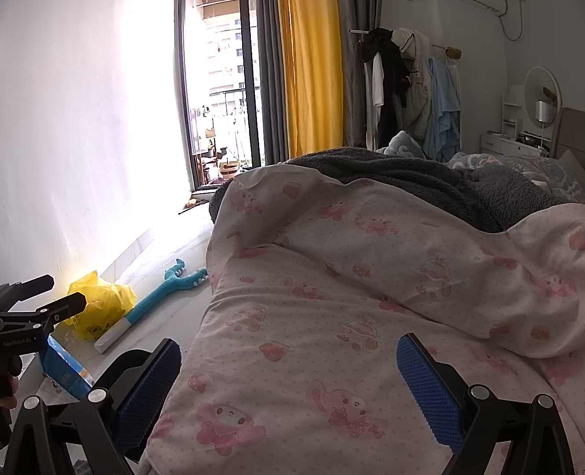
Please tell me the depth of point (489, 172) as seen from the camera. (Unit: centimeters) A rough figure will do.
approximately 40 cm
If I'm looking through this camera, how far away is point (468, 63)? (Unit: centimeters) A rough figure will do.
approximately 163 cm
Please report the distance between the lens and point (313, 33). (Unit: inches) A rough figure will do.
approximately 63 in
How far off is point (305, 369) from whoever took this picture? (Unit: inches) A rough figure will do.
approximately 10 in
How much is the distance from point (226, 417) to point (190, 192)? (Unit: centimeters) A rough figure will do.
approximately 240 cm
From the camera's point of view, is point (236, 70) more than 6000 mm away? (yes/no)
no
